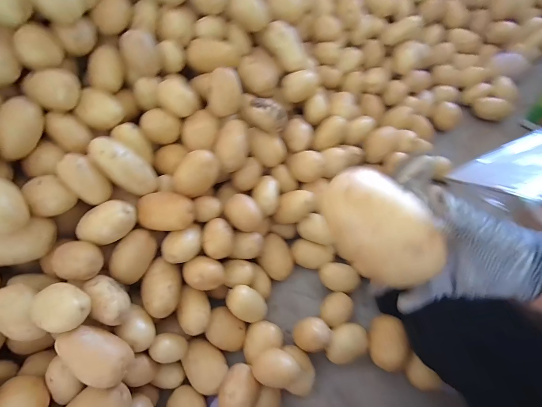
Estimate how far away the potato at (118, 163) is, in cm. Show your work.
Edge pixels: (92, 140), (153, 191)
Physical size ≈ 15.1 cm
Apparent size = sqrt((153 - 92)^2 + (191 - 140)^2) = 80 px
Focal length ≈ 290 px
Distance from the camera = focal length * physical size / apparent size = 290 * 15.1 / 80 = 54.7 cm
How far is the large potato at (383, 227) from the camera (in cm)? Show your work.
Edge pixels: (331, 179), (434, 276)
Physical size ≈ 12.9 cm
Apparent size = sqrt((434 - 331)^2 + (276 - 179)^2) = 141 px
Distance from the camera = focal length * physical size / apparent size = 290 * 12.9 / 141 = 26.5 cm
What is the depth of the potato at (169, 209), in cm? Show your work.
Edge pixels: (136, 210), (194, 210)
Physical size ≈ 11.2 cm
Apparent size = 194 - 136 = 58 px
Distance from the camera = focal length * physical size / apparent size = 290 * 11.2 / 58 = 56.0 cm
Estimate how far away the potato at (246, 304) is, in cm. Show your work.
Edge pixels: (226, 304), (266, 304)
Physical size ≈ 8.7 cm
Apparent size = 266 - 226 = 40 px
Distance from the camera = focal length * physical size / apparent size = 290 * 8.7 / 40 = 63.1 cm
